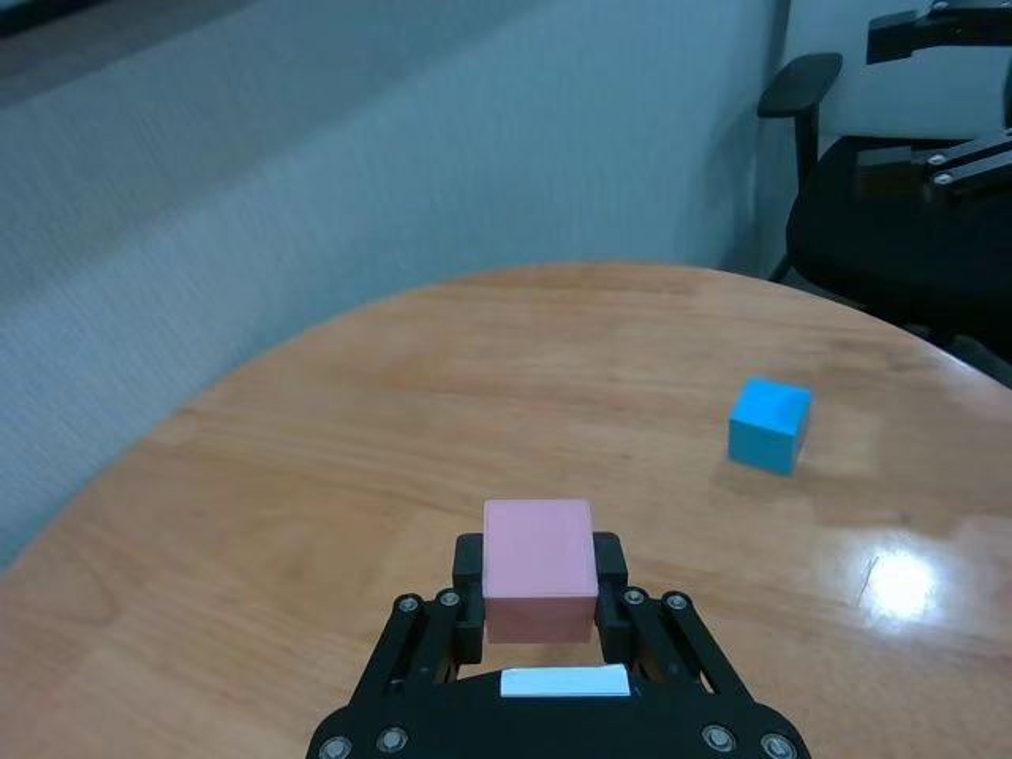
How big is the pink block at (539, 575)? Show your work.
Physical size ~ 3.8 cm
Endpoints: (539, 500), (539, 641)
Size in pixels = 641 - 500 = 141 px
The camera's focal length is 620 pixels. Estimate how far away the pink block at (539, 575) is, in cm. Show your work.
Distance = focal length * physical size / size in pixels = 620 * 3.8 / 141 = 16.7 cm
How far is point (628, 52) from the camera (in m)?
0.781
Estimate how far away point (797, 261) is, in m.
0.975
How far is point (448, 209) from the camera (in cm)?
61.7
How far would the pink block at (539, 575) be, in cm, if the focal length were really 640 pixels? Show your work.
Distance = focal length * physical size / size in pixels = 640 * 3.8 / 141 = 17.2 cm
